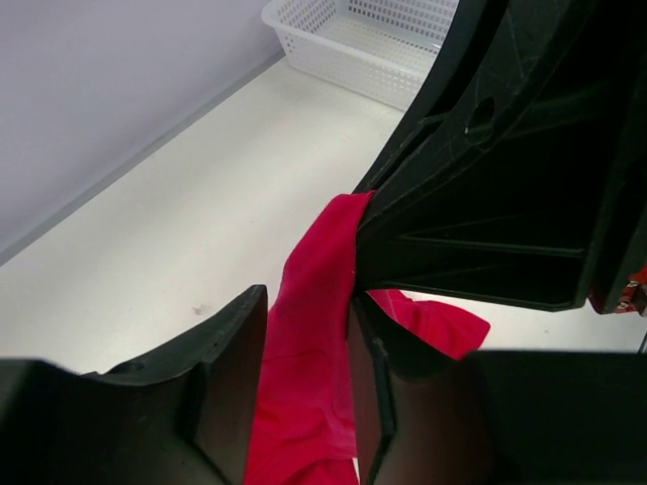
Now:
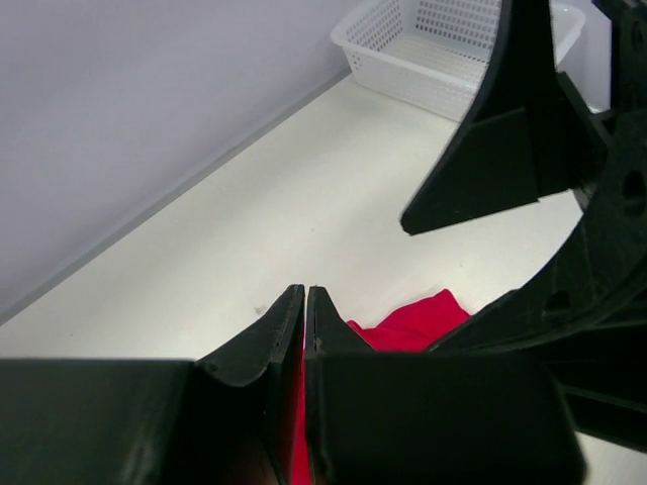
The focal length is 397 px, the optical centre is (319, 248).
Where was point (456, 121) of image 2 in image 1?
[392, 107]
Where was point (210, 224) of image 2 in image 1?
[140, 220]
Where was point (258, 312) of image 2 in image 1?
[198, 313]
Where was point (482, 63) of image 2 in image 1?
[415, 47]
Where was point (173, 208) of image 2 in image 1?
[96, 204]
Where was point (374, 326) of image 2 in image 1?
hidden
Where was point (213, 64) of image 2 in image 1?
[132, 43]
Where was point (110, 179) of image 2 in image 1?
[16, 173]
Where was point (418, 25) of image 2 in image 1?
[351, 8]
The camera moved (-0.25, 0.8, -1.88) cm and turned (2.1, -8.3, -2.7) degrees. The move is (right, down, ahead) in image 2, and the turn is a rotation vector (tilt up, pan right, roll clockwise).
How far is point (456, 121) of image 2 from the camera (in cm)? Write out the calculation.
In image 1: (392, 107)
Lens distortion: small
Without the rotation = (392, 107) rotated by (-2.1, 8.3, 2.7) degrees = (459, 123)
Shift in x = 459 - 456 = 3 px, too small to triangulate
Estimated depth ~ 66.7 cm
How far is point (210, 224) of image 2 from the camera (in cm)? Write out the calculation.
In image 1: (140, 220)
Lens distortion: small
Without the rotation = (140, 220) rotated by (-2.1, 8.3, 2.7) degrees = (207, 229)
Shift in y = 229 - 224 = 5 px, too small to triangulate
Estimated depth ~ 61.3 cm
